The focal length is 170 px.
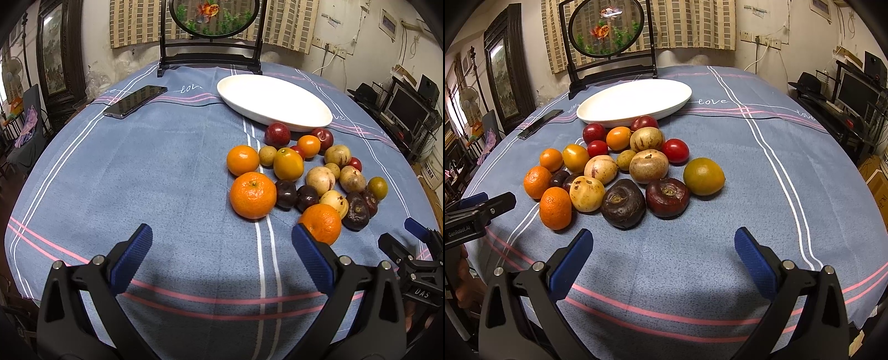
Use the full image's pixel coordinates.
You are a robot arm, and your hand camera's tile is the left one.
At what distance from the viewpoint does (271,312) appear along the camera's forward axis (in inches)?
3.65

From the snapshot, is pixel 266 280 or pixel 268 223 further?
pixel 268 223

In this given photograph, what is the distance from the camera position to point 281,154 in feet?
0.599

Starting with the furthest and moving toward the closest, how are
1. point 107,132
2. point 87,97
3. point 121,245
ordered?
point 87,97
point 107,132
point 121,245

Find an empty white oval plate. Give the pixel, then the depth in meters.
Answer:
(273, 100), 0.356 meters

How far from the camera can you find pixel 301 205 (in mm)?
164

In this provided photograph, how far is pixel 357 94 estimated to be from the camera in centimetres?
89.9

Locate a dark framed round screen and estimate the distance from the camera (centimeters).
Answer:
(214, 33), 43.1 centimeters

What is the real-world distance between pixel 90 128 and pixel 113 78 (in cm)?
126.3

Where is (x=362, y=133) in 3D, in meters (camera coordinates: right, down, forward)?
(0.359, -0.107, 0.312)

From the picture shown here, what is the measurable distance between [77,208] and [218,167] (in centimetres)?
18.6

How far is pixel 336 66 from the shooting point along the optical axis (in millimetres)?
925

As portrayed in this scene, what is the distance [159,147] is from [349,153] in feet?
0.904

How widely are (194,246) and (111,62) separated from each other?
5.064ft

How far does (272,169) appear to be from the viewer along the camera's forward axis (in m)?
0.212

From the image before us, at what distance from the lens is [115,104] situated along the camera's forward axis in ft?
0.986

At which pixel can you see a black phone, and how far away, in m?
(136, 101), 0.310 m

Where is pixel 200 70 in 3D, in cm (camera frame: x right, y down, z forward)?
(-7.1, -36.4, 50.3)

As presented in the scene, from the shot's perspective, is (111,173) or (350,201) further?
(111,173)

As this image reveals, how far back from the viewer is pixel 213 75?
0.438m
